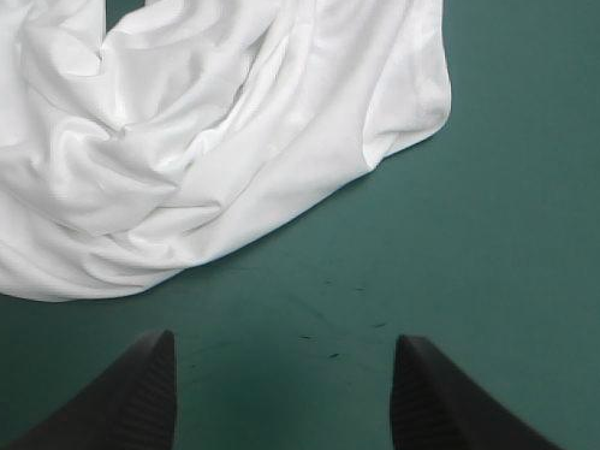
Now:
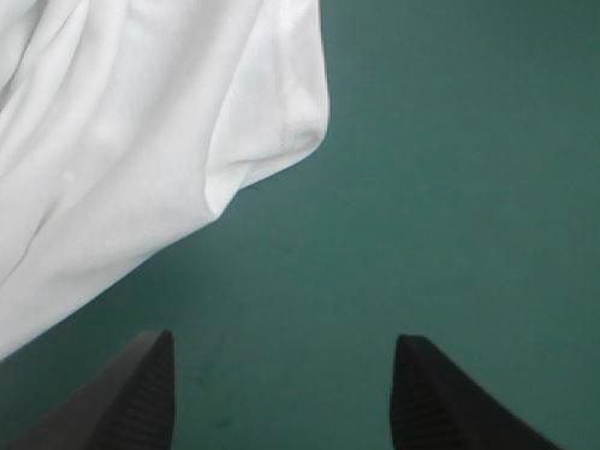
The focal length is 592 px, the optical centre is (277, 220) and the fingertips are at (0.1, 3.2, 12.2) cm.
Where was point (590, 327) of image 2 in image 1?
out of view
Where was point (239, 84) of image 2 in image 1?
[383, 85]
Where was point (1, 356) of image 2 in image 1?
[236, 245]
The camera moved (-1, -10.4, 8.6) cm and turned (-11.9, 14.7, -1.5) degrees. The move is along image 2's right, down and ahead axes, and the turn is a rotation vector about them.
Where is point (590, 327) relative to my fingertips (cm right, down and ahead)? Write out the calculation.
In image 1: out of view, so can't triangulate
Depth by eye ~ 32.6 cm
Right of the camera ~ 17.0 cm
Down from the camera ~ 5.9 cm
From the fingertips = (right, down, depth) - fingertips = (17.0, 5.9, 32.6) - (0.1, 3.2, 12.2) = (16.9, 2.7, 20.4) cm
Between the fingers? no
